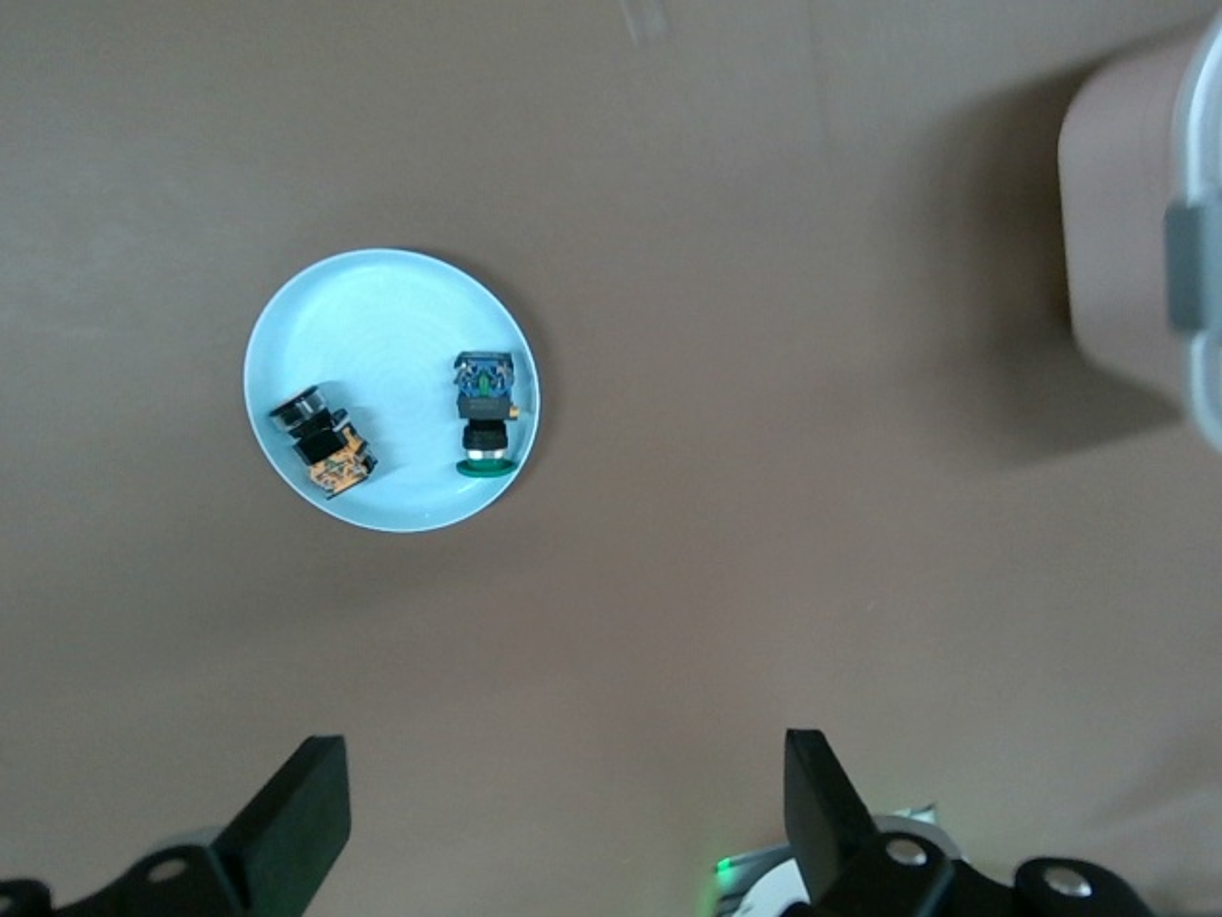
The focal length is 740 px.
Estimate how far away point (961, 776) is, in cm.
62.8
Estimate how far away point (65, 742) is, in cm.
55.7
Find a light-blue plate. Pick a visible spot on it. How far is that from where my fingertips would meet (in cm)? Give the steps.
Where the fingertips would meet: pixel (570, 746), depth ~ 16.4 cm
Light-blue plate: pixel (371, 325), depth ~ 47.1 cm
Ahead = object depth - fingertip depth = 47.1 - 16.4 = 30.7 cm
Right of the fingertips ~ -14.6 cm
Down from the fingertips ~ -15.2 cm
Distance = sqrt(ahead**2 + right**2 + down**2) = sqrt(30.7**2 + (-14.6)**2 + (-15.2)**2) = 37.2 cm
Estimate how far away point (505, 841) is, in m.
0.617
